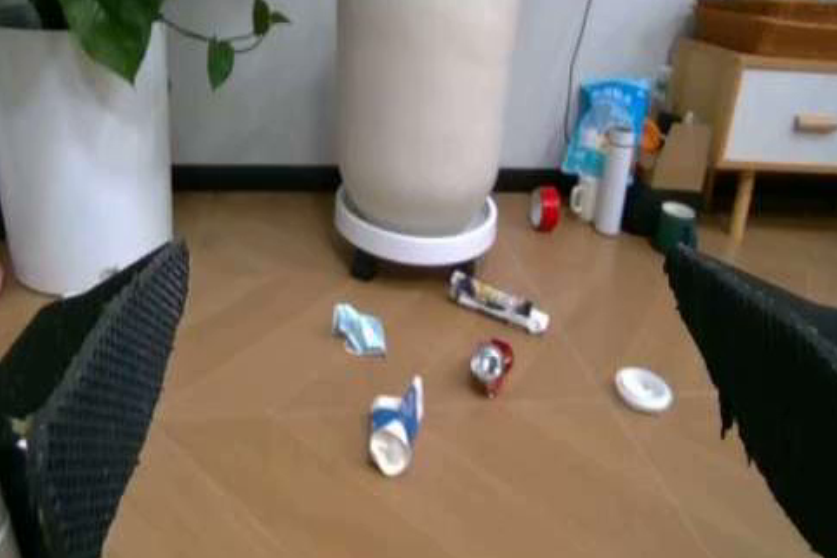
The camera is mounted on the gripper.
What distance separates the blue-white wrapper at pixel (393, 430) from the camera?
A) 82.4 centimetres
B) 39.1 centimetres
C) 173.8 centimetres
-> A) 82.4 centimetres
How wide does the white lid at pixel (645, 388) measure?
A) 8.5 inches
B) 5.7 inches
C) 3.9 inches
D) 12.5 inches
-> C) 3.9 inches
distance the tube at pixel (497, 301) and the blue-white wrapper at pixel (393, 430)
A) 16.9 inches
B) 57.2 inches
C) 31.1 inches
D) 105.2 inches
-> A) 16.9 inches
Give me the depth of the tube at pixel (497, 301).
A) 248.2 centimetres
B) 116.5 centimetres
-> B) 116.5 centimetres
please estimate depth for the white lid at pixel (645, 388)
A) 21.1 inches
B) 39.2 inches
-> B) 39.2 inches
